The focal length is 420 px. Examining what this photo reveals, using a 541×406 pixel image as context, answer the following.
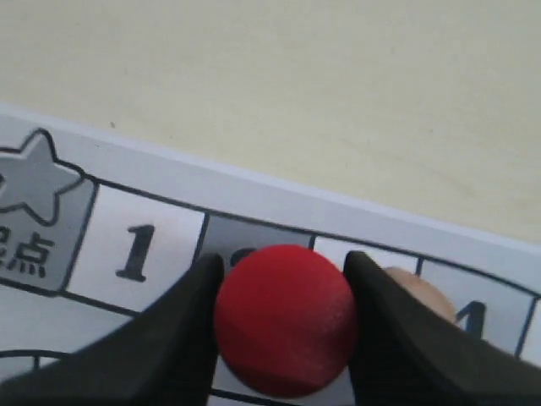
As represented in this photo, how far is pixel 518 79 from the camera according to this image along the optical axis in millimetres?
193

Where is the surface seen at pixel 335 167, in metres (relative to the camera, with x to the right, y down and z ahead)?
(0.029, -0.008, 0.182)

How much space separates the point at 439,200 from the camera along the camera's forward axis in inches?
7.11

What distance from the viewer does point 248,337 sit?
0.315ft

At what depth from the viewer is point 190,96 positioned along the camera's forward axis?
18.5 cm

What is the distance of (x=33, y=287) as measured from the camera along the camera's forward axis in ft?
0.549

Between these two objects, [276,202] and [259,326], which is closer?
[259,326]

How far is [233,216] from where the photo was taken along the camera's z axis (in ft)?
0.577

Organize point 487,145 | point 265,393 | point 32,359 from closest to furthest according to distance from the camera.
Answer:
point 265,393, point 32,359, point 487,145

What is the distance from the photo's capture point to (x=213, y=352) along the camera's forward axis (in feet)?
0.342

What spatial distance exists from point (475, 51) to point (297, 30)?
0.274 ft

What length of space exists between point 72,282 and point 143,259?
29 millimetres

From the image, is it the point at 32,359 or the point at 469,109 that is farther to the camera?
the point at 469,109

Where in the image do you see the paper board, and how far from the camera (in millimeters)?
(136, 249), 172 millimeters

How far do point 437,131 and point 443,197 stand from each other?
30mm

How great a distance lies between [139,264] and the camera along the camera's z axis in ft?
0.560

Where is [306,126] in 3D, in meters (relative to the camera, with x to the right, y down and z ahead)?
(0.017, -0.027, 0.185)

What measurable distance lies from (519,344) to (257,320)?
131 millimetres

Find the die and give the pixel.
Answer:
(418, 292)
